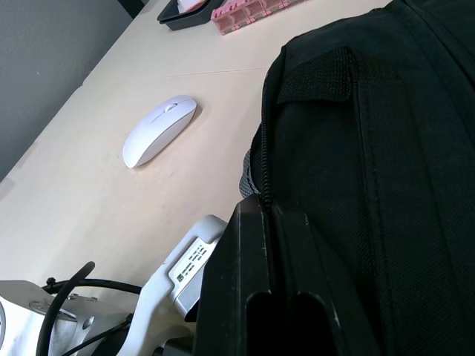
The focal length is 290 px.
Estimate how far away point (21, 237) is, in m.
0.37
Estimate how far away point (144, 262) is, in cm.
25.0
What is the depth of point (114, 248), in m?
0.28
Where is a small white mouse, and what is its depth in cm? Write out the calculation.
Pixel: (160, 126)
Opposite edges: (125, 162), (190, 97)
Span in the image = √((190 − 125)² + (162 − 97)²) = 92 px
Real span ≈ 11.0 cm
Distance from the camera = focal length × real span ÷ span in the image = 290 × 11.0 ÷ 92 = 34.7 cm
